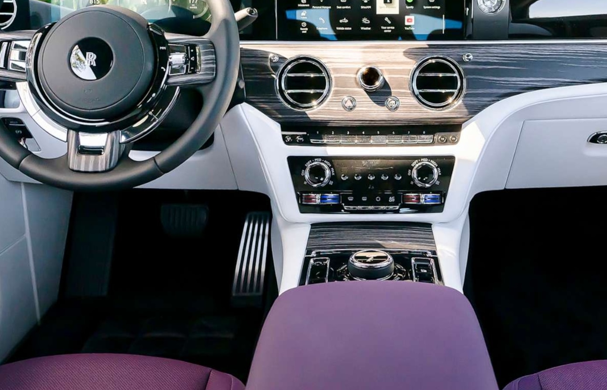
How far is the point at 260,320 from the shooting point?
2.38 m

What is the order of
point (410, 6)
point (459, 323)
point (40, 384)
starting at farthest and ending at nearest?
point (410, 6) → point (40, 384) → point (459, 323)

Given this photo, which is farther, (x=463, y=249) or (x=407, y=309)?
(x=463, y=249)

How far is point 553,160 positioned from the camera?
2.08 meters

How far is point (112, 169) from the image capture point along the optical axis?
146 centimetres

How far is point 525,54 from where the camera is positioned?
6.10 feet

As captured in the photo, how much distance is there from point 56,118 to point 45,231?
3.66ft

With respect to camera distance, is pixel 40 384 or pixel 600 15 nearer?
pixel 40 384

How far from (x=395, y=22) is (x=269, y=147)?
19.5 inches

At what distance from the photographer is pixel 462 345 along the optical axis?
979mm

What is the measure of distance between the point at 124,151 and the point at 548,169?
131cm

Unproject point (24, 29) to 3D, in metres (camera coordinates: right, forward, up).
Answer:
(-0.79, 2.02, 0.48)

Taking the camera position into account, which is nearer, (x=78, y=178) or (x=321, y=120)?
(x=78, y=178)

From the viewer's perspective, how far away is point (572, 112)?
193 cm

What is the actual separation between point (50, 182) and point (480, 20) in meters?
1.18

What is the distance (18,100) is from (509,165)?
1438mm

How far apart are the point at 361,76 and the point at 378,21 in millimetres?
165

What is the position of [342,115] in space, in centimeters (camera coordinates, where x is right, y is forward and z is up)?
(11, 189, 22)

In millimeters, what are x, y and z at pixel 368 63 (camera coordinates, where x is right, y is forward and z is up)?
(180, 1856, 362)

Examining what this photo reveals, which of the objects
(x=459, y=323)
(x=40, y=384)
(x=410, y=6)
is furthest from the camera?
(x=410, y=6)

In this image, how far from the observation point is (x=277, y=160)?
194 cm

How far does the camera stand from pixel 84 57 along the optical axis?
1424 millimetres

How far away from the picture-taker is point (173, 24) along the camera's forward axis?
1934 millimetres
